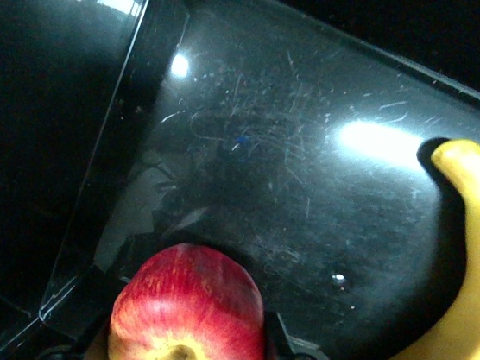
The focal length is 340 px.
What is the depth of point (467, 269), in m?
0.162
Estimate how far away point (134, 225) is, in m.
0.187
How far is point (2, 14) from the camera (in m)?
0.093
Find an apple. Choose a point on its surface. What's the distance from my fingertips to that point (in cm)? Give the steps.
Where the fingertips would meet: at (188, 337), depth ~ 16.4 cm
Apple: at (186, 336), depth ~ 12.7 cm
Forward = object depth - fingertip depth = 12.7 - 16.4 = -3.7 cm
Right of the fingertips ~ 0.2 cm
Down from the fingertips ~ -1.5 cm
Total distance = sqrt(forward**2 + right**2 + down**2) = sqrt((-3.7)**2 + 0.2**2 + (-1.5)**2) = 4.0 cm
